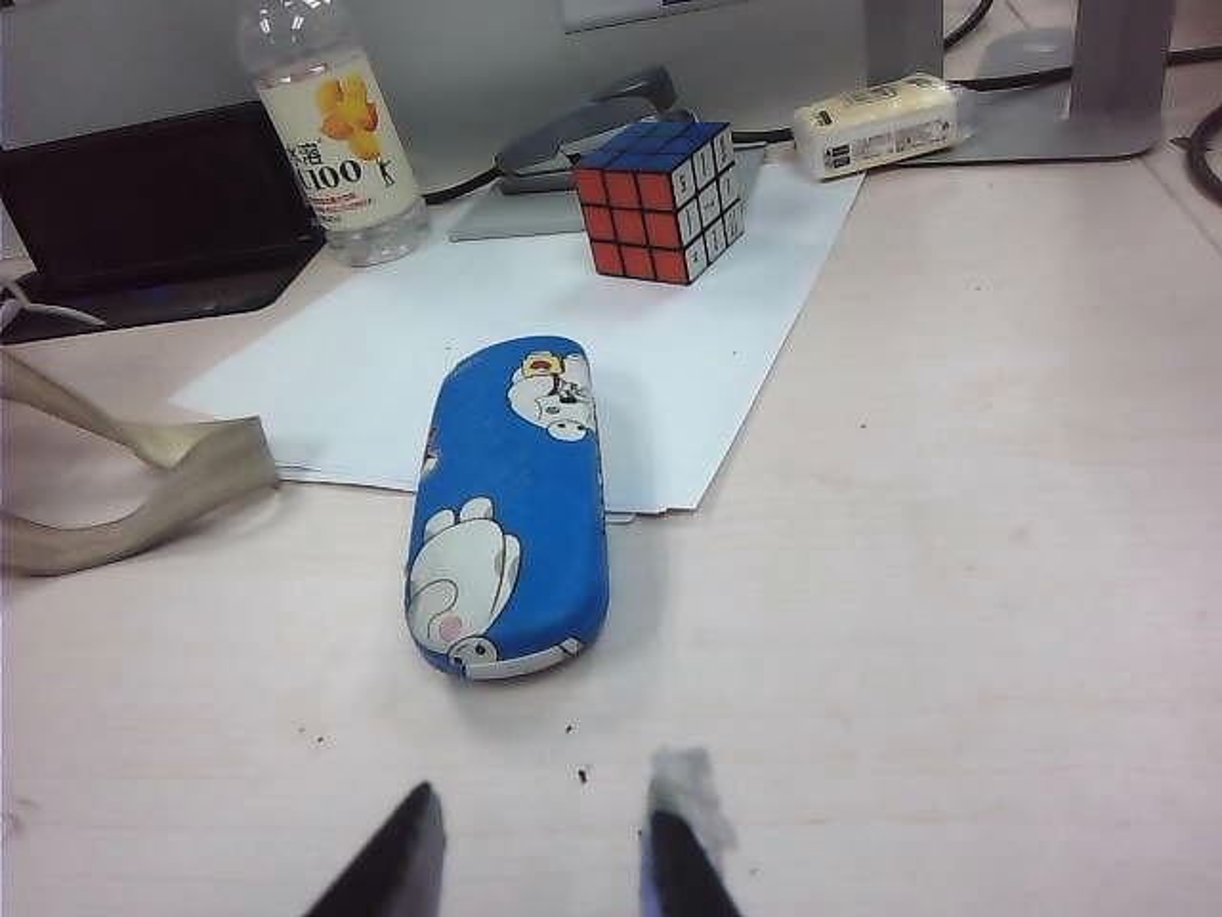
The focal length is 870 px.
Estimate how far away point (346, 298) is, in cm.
50.4
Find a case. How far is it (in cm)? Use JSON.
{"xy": [506, 553], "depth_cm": 25.3}
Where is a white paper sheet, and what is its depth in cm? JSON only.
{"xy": [340, 383], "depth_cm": 42.4}
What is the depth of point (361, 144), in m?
0.50
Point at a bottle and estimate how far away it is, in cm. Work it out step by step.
Location: (298, 46)
Opposite edges: (282, 144), (385, 102)
Span in the image = sqrt((385 - 282)^2 + (144 - 102)^2) = 111 px
Real span ≈ 6.3 cm
Depth = focal length * real span / span in the image = 870 * 6.3 / 111 = 49.4 cm
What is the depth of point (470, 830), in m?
0.22
